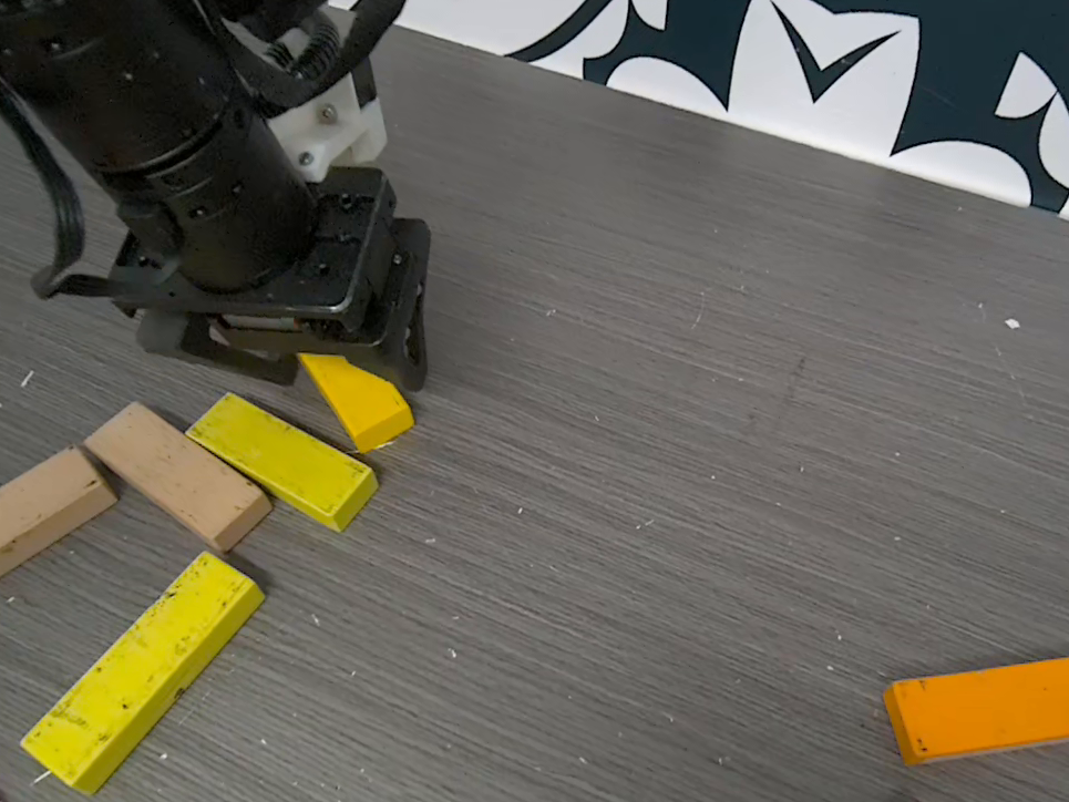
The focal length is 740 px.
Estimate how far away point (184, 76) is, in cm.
21.4
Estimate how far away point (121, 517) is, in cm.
34.5
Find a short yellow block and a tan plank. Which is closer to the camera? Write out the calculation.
Short yellow block: pixel (116, 701), depth ~ 28.4 cm
Tan plank: pixel (198, 490), depth ~ 33.7 cm
Compare the depths: 28.4 < 33.7
Answer: short yellow block
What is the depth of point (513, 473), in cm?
36.1
